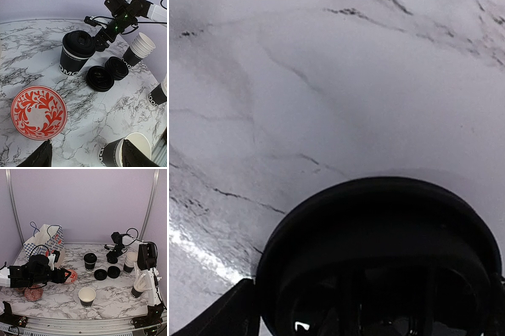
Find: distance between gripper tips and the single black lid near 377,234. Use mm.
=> 29
